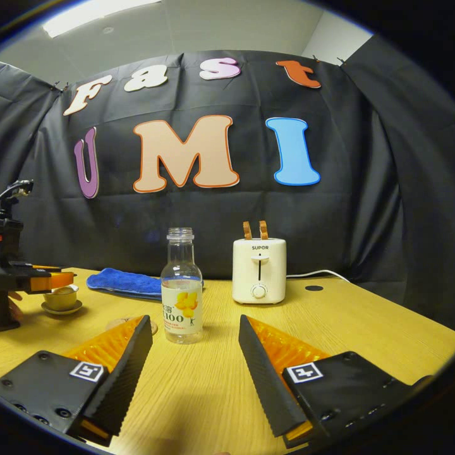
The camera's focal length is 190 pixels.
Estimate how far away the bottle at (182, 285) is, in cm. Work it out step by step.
Physical size ≈ 5.9 cm
Edges: (161, 285), (203, 285)
Size in the image = 203 − 161 = 42 px
Distance = focal length × physical size ÷ size in the image = 190 × 5.9 ÷ 42 = 26.7 cm
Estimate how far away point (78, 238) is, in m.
0.714
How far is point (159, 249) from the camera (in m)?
0.666
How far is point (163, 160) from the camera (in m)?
0.592
